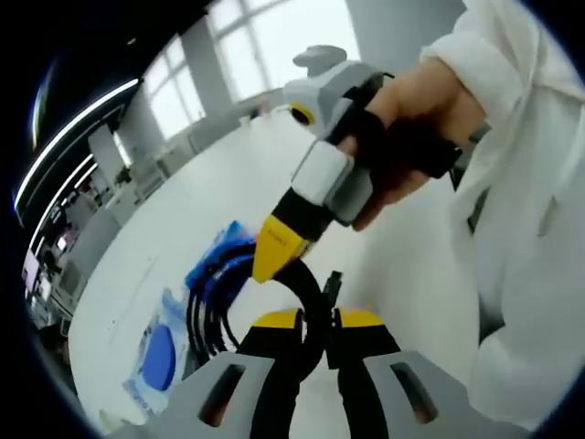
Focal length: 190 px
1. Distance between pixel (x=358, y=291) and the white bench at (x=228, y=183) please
about 44.9 centimeters
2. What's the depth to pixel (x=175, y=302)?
about 18.9 centimeters
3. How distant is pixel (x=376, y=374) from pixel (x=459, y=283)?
about 19.0 centimeters
